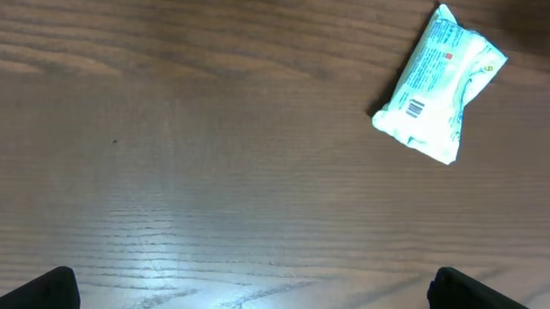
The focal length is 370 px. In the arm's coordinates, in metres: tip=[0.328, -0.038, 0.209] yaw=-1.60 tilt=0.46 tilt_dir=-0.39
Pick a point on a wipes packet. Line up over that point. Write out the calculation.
Wipes packet: pixel (456, 62)
Where the gripper would land: (205, 192)
Gap right in the image ≈ 0.209 m
Gap up in the image ≈ 0.113 m
Image right, in the arm's axes = (cos(yaw), sin(yaw)) = (cos(-1.60), sin(-1.60)) = (-0.029, -1.000)
Image up, in the arm's axes = (-sin(yaw), cos(yaw)) = (1.000, -0.029)
Move = gap right × image right + gap up × image up = 0.209 × (-0.029, -1.000) + 0.113 × (1.000, -0.029) = (0.107, -0.212) m
New position = tip + move = (0.328, -0.038) + (0.107, -0.212) = (0.435, -0.250) m
Length of the move = √(0.107² + (-0.212)²) = 0.237 m
Already lined up (within 0.02 m)? 0.237 ≥ 0.02, so no
